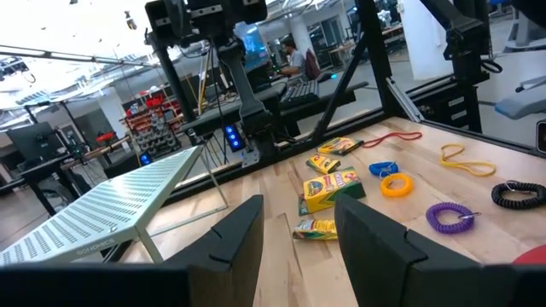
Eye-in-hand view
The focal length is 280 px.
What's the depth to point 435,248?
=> Approx. 2.5 inches
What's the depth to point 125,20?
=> Approx. 178.4 inches
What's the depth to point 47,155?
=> Approx. 146.5 inches
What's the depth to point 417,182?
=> Approx. 16.8 inches
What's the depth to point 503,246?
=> Approx. 10.7 inches
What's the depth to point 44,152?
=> Approx. 145.4 inches
